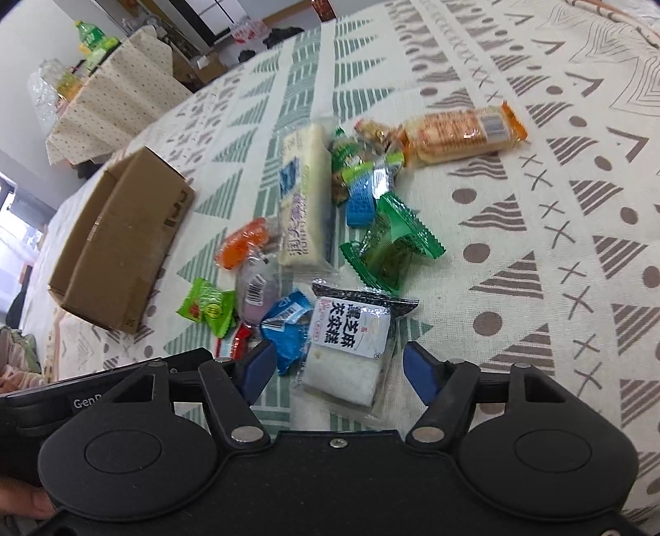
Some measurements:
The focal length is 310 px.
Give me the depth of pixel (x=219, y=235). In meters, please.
0.290 m
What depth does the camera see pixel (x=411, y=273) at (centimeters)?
19.3 cm
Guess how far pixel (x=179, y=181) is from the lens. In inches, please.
12.5 in
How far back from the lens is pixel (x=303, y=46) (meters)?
0.428 m
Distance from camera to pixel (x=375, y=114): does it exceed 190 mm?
yes
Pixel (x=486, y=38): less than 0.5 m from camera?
yes
